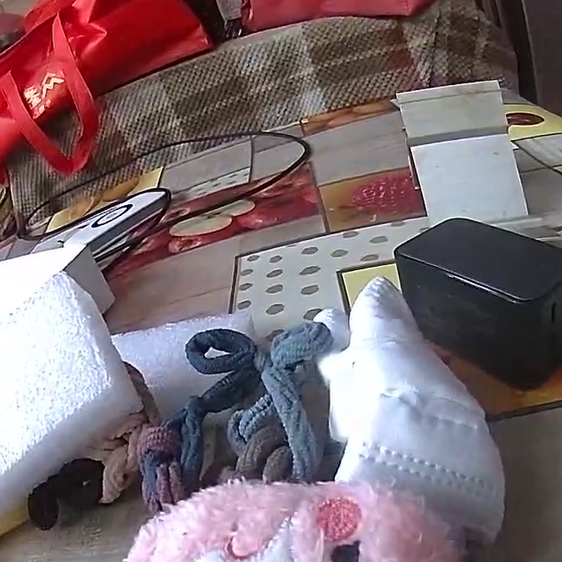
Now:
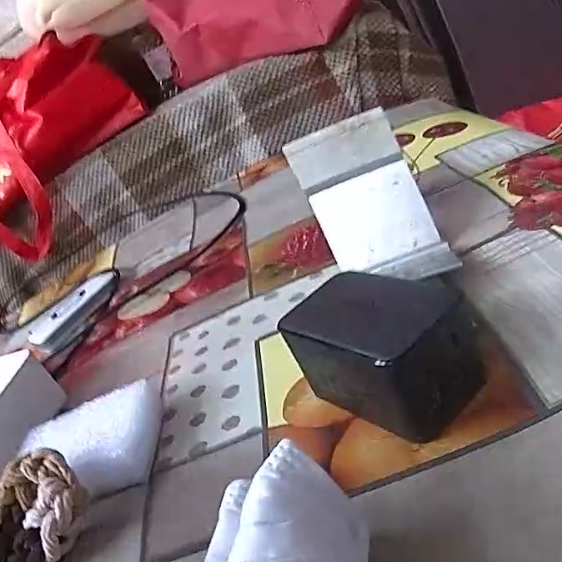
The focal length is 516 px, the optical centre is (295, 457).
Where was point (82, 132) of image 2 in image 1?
[140, 55]
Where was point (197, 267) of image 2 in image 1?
[261, 197]
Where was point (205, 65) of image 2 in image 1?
[281, 12]
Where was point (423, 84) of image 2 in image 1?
[492, 74]
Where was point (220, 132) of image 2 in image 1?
[283, 78]
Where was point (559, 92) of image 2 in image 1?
out of view
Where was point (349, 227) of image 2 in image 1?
[446, 183]
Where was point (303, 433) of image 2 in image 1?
hidden
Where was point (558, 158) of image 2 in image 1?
out of view
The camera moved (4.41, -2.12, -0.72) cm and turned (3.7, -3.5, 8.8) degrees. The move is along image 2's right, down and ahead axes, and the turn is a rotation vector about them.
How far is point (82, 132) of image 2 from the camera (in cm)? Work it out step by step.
Match in image 1: (140, 55)
Lens distortion: too large to triangulate
Estimated depth ≈ 55.6 cm
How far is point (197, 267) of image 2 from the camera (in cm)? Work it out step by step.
Match in image 1: (261, 197)
Lens distortion: too large to triangulate
Estimated depth ≈ 37.8 cm
